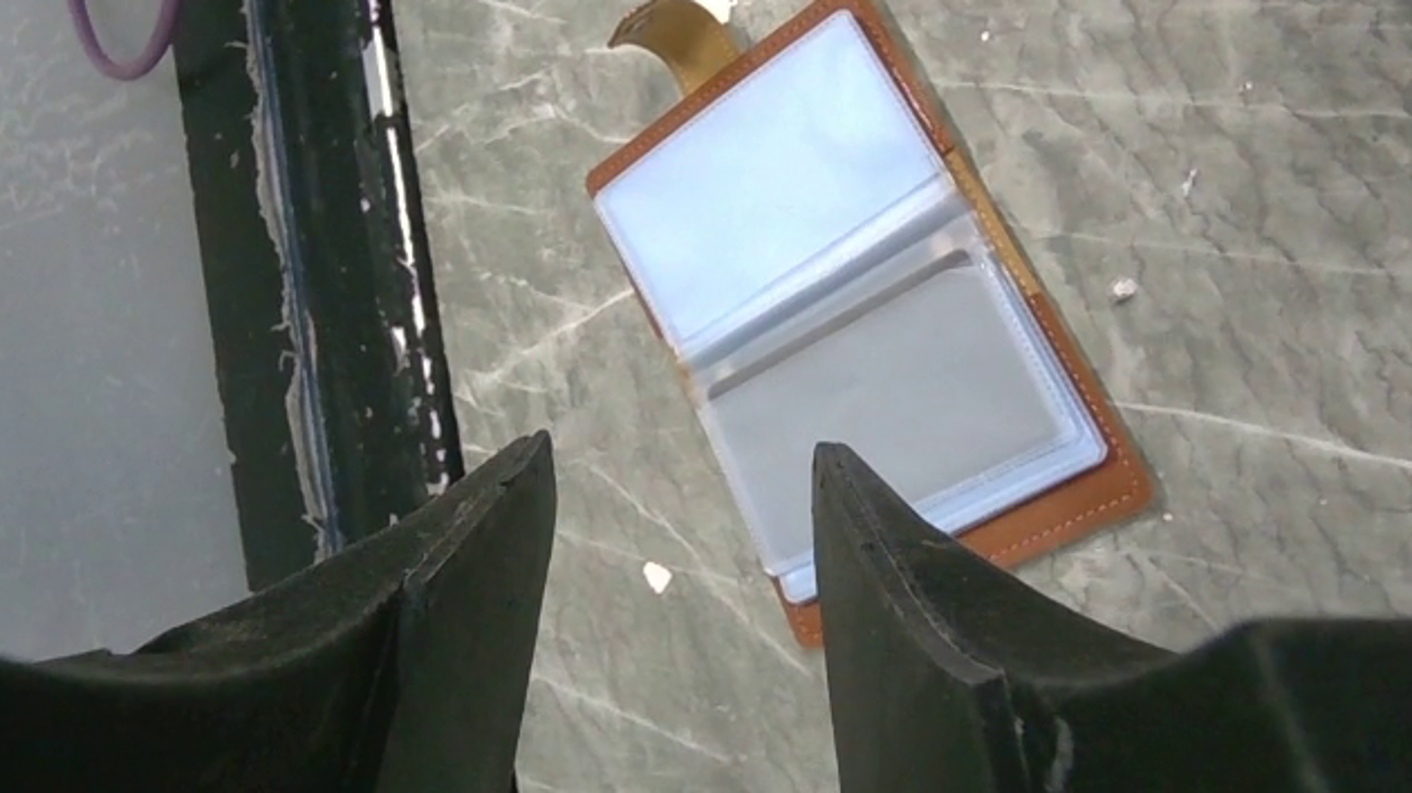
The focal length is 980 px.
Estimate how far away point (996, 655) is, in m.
0.070
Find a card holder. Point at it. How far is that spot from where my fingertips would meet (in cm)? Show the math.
Where the fingertips would meet: at (676, 462), depth ≈ 14.9 cm
Card holder: at (825, 265), depth ≈ 26.8 cm
Ahead = object depth - fingertip depth = 26.8 - 14.9 = 11.9 cm
Right of the fingertips ≈ 3.6 cm
Down from the fingertips ≈ -3.9 cm
Straight-line distance = √(ahead² + right² + down²) = √(11.9² + 3.6² + (-3.9)²) = 13.0 cm
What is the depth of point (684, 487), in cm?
30.0
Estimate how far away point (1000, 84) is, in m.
0.253
